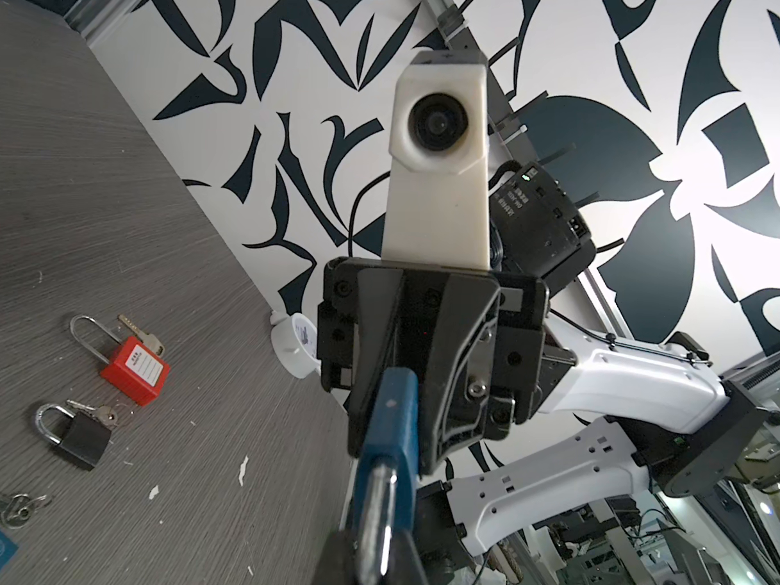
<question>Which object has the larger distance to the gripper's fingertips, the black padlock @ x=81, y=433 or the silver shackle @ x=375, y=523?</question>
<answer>the black padlock</answer>
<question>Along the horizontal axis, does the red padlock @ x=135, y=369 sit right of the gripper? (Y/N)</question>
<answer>N</answer>
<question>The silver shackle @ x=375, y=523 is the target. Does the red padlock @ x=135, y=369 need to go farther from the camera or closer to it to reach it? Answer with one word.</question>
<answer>closer</answer>
